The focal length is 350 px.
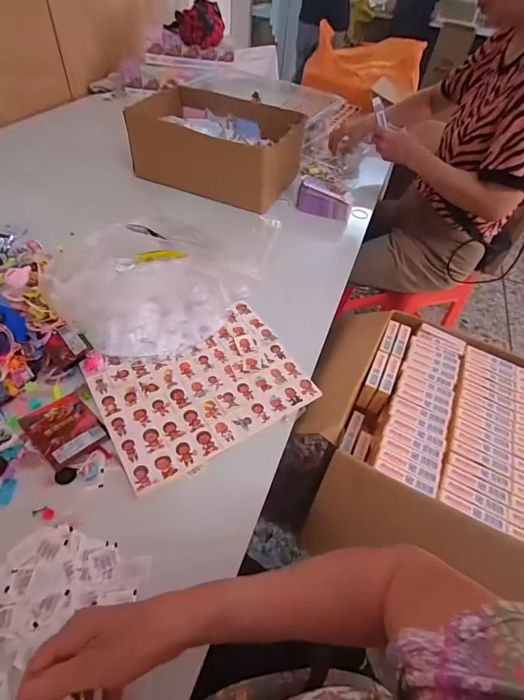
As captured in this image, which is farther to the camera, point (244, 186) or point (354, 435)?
point (244, 186)

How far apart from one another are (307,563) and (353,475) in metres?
0.202

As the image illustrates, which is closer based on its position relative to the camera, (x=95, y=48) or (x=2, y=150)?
(x=2, y=150)

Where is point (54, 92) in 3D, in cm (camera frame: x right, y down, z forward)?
(-69.7, -86.2, 119.0)

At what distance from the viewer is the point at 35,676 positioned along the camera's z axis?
265 millimetres

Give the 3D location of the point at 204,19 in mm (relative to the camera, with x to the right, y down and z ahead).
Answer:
(-199, -1136, 1220)

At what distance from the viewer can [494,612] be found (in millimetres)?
223

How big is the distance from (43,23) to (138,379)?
1282mm

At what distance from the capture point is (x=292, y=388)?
1.834 ft

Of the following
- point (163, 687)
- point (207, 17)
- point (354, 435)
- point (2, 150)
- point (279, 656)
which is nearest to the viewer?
point (163, 687)

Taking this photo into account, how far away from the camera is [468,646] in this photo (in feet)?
0.685

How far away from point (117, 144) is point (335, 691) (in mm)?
1516

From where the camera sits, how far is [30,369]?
0.525m

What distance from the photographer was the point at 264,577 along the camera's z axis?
0.312 metres

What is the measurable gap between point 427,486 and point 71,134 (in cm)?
143.1

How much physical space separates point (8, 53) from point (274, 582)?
149.6 centimetres

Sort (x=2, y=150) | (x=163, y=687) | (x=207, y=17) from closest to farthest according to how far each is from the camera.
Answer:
(x=163, y=687) < (x=2, y=150) < (x=207, y=17)

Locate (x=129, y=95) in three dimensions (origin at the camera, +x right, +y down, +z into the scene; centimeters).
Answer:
(-49.0, -94.2, 131.2)

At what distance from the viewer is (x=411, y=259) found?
1.009 metres

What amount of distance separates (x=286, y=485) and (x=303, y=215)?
0.837 m

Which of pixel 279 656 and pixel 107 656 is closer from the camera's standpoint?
pixel 107 656

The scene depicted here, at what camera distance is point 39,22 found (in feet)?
3.552

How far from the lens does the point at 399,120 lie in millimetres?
1143
